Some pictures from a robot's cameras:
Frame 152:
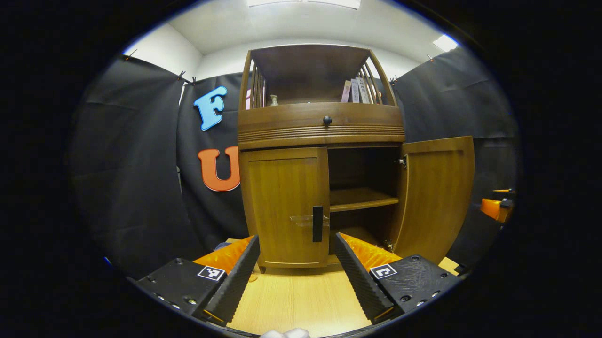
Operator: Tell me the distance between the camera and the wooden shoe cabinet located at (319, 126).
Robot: Approximately 408 millimeters
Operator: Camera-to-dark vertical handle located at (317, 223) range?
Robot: Approximately 407 millimeters
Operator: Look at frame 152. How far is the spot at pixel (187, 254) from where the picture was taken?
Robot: Approximately 609 millimeters
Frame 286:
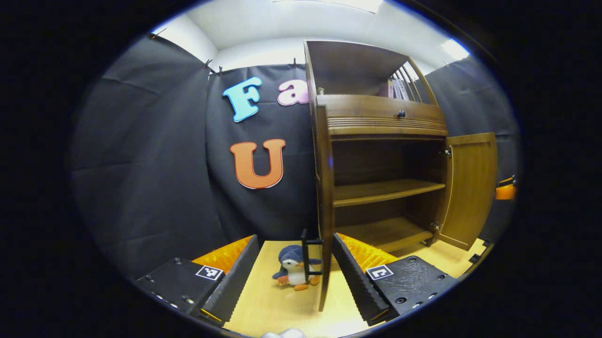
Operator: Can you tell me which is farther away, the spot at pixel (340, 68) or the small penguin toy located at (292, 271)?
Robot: The spot at pixel (340, 68)
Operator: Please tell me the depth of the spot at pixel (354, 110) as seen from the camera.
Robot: Approximately 380 millimeters
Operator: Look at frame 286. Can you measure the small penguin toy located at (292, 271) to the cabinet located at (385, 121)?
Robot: Approximately 594 millimeters
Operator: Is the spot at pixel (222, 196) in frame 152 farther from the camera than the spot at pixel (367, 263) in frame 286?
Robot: Yes
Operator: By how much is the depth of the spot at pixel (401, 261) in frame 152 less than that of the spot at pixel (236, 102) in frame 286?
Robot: 688 millimeters
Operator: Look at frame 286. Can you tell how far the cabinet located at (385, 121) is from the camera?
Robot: Approximately 373 millimeters
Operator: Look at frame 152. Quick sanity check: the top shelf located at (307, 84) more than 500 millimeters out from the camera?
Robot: Yes
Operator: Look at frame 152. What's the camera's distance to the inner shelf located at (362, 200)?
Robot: Approximately 487 millimeters
